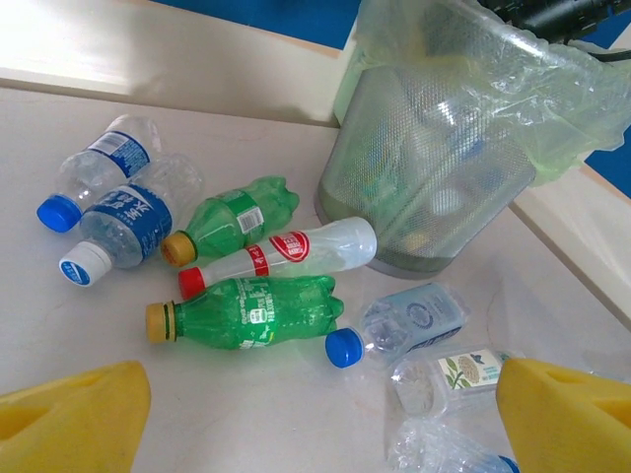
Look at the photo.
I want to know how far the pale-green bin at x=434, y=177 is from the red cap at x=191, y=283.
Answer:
25.0 cm.
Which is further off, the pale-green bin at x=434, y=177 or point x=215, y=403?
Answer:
The pale-green bin at x=434, y=177.
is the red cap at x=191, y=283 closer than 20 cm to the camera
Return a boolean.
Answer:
False
